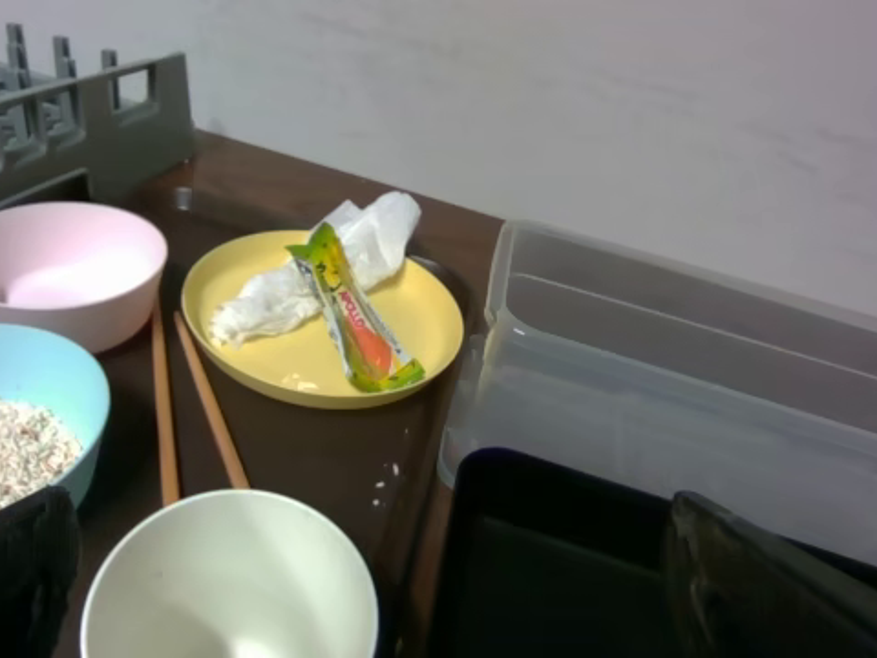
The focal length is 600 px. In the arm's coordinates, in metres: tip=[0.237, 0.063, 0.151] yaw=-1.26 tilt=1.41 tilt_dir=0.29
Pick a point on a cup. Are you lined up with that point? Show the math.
Cup: pixel (231, 585)
Going straight down, the gripper lands: below the image
Error right in the image ≈ -0.032 m
Error up in the image ≈ 0.066 m
Image right, in the arm's axes = (cos(yaw), sin(yaw)) = (cos(-1.26), sin(-1.26)) = (0.306, -0.952)
Image up, in the arm's axes = (-sin(yaw), cos(yaw)) = (0.952, 0.306)
Move = error right × image right + error up × image up = -0.032 × (0.306, -0.952) + 0.066 × (0.952, 0.306) = (0.053, 0.051) m
Goal = tip + move = (0.237, 0.063) + (0.053, 0.051) = (0.290, 0.114) m
Length of the move = √(0.053² + 0.051²) = 0.074 m
Lined up (within 0.02 m)? 0.074 ≥ 0.02, so no
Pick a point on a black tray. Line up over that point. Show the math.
Black tray: pixel (569, 567)
Going straight down, the gripper lands: below the image
Error right in the image ≈ 0.120 m
Error up in the image ≈ 0.113 m
Image right, in the arm's axes = (cos(yaw), sin(yaw)) = (cos(-1.26), sin(-1.26)) = (0.306, -0.952)
Image up, in the arm's axes = (-sin(yaw), cos(yaw)) = (0.952, 0.306)
Move = error right × image right + error up × image up = 0.120 × (0.306, -0.952) + 0.113 × (0.952, 0.306) = (0.144, -0.080) m
Goal = tip + move = (0.237, 0.063) + (0.144, -0.080) = (0.381, -0.017) m
Length of the move = √(0.144² + (-0.080)²) = 0.165 m
Lined up before the move (within 0.02 m)? 0.165 ≥ 0.02, so no
